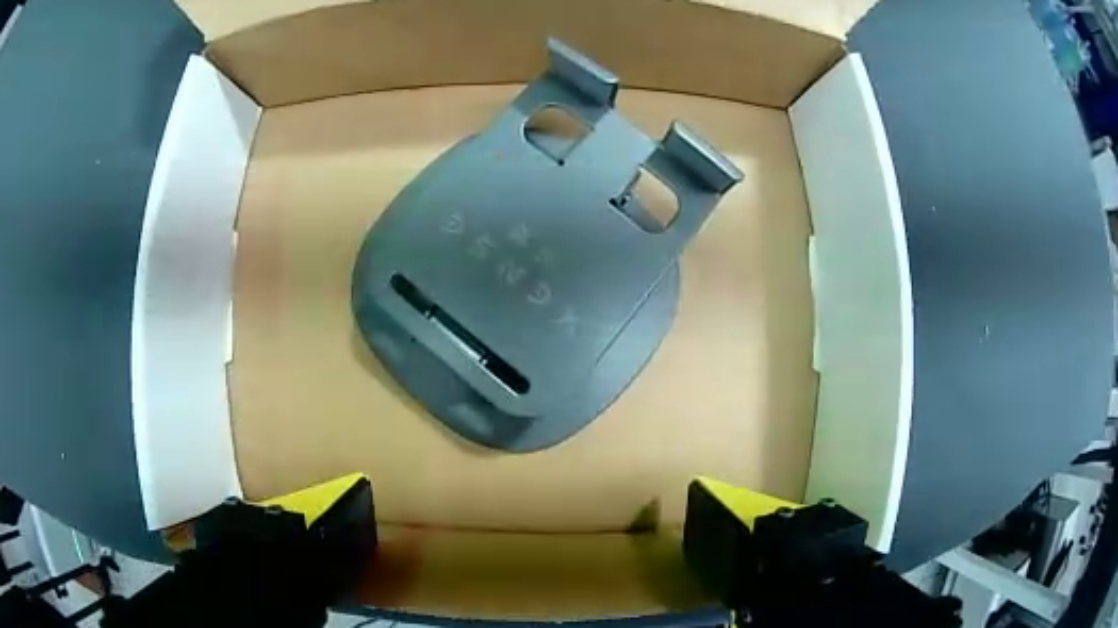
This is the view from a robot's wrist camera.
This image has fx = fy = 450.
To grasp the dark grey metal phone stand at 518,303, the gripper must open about 2.9 inches.
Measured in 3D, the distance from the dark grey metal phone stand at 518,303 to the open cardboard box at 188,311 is 3.9 inches.
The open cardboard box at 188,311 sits 4.2 inches from the camera.
